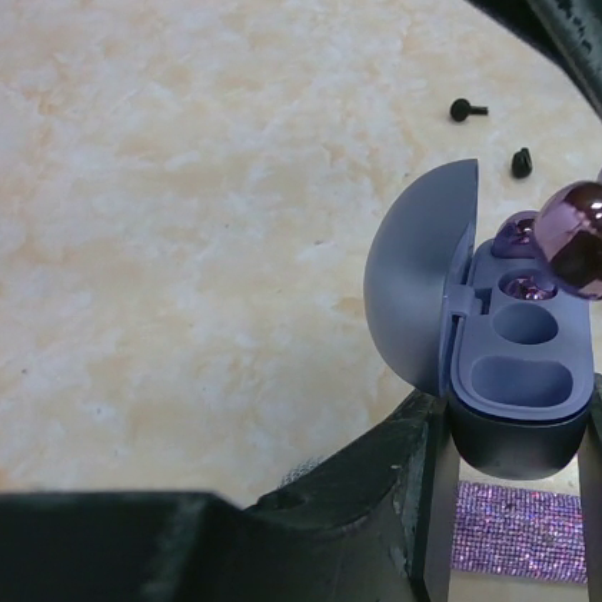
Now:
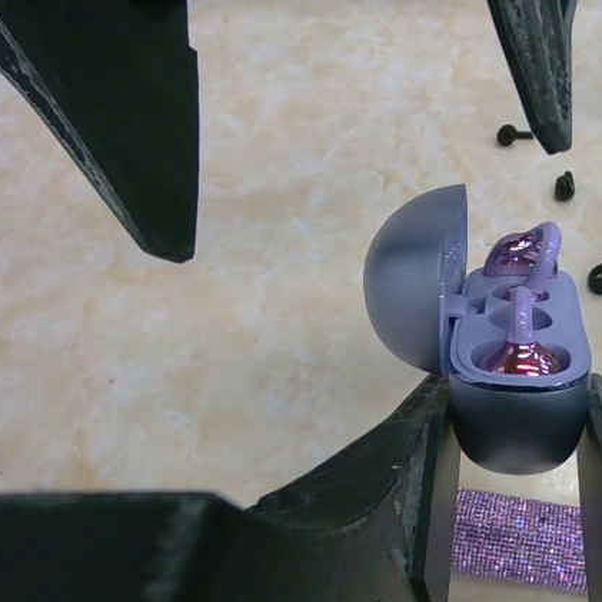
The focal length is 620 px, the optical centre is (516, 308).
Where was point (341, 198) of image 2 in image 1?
[283, 173]
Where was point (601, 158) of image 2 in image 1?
[558, 134]
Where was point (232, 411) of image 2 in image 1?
[165, 401]
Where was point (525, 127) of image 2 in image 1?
[479, 102]
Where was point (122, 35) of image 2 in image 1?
moved
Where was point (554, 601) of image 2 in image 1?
[519, 591]
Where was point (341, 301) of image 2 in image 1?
[285, 281]
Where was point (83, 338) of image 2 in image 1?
out of view
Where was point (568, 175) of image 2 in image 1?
[525, 151]
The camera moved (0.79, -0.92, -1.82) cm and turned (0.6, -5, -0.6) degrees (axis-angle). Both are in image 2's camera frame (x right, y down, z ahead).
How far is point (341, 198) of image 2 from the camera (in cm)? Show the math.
Match in image 1: (283, 173)
Lens distortion: small
With the camera's turn undone = (283, 173) rotated by (-0.6, 5, 0.6) degrees = (345, 181)
Shift in y = 181 - 198 = -17 px
Pixels from centre = 181 - 308 = -127 px
Depth = (focal length · move down - pixels from centre · move ahead) / shift = (620 · (-0.92) - (-127) · (-1.82)) / (-17) = (-570.4 - 231.14) / (-17) = -801.54 / (-17) = 47.1 cm
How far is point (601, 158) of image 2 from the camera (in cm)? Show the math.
Match in image 1: (558, 134)
Lens distortion: small
With the camera's turn undone = (558, 134) rotated by (-0.6, 5, 0.6) degrees = (614, 140)
Shift in y = 140 - 158 = -18 px
Pixels from centre = 140 - 308 = -168 px
Depth = (focal length · move down - pixels from centre · move ahead) / shift = (620 · (-0.92) - (-168) · (-1.82)) / (-18) = (-570.4 - 305.76) / (-18) = -876.16 / (-18) = 48.7 cm
